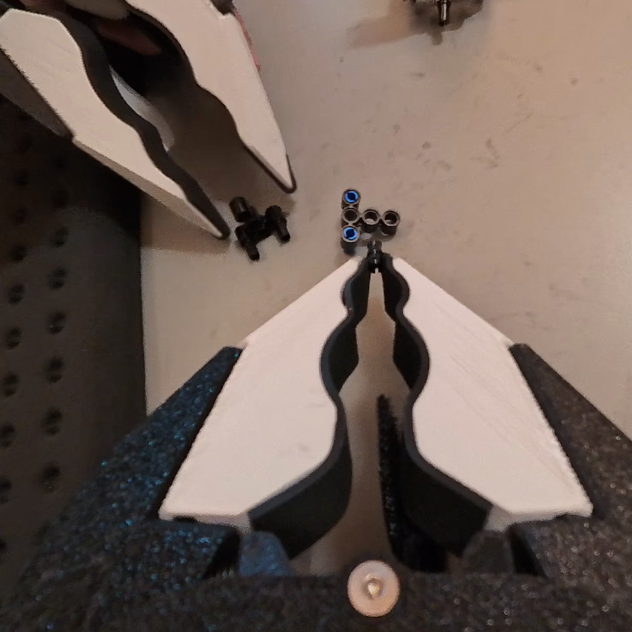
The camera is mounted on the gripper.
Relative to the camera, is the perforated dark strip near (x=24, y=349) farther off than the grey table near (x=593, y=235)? yes
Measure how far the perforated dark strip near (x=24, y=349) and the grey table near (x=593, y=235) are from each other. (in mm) 238mm
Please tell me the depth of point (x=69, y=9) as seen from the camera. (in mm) 197mm
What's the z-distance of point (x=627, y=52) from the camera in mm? 157mm
